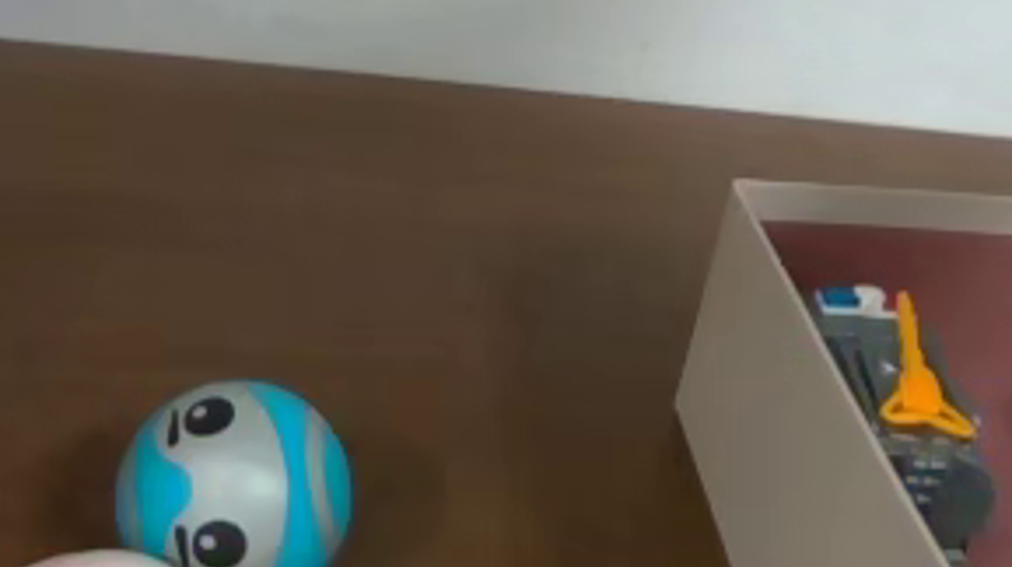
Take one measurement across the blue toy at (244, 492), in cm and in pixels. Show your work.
Actual size ≈ 5.7 cm
Edges: (143, 422), (333, 554)
Apparent size = sqrt((333 - 143)^2 + (554 - 422)^2) = 231 px
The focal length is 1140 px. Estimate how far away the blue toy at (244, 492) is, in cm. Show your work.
Distance = focal length * actual size / apparent size = 1140 * 5.7 / 231 = 28.1 cm
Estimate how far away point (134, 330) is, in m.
0.399
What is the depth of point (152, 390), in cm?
37.3
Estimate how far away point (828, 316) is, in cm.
35.3
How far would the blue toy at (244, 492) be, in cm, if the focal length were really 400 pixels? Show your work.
Distance = focal length * actual size / apparent size = 400 * 5.7 / 231 = 9.9 cm
